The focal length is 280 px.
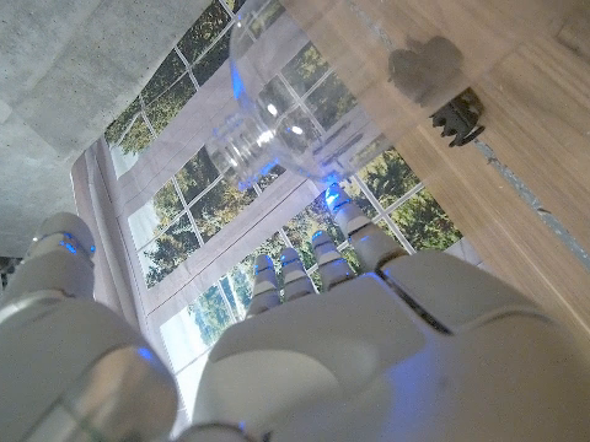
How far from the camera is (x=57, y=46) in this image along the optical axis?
0.763 meters

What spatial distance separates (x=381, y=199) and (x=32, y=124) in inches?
42.99

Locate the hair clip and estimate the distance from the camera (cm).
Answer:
[454,116], 23.8 cm

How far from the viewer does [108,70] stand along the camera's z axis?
0.873m

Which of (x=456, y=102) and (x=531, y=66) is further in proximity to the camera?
(x=456, y=102)

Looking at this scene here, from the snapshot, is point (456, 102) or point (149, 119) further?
point (149, 119)

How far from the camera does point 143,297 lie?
2.385 ft

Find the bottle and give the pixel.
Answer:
[272,111]

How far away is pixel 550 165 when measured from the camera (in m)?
0.204

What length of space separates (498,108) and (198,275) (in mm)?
644

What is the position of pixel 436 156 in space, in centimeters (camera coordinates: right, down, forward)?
(19.8, -8.2, 38.8)

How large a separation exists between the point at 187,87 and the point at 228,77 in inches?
5.94

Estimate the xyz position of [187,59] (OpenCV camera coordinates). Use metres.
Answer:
(-0.343, -0.472, 0.880)

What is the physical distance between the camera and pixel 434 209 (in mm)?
518

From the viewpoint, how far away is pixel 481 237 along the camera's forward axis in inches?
16.31

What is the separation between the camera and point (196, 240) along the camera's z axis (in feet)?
2.322

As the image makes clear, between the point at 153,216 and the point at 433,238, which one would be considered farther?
the point at 153,216

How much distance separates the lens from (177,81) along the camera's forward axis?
34.20 inches

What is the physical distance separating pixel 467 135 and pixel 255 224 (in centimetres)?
48.3
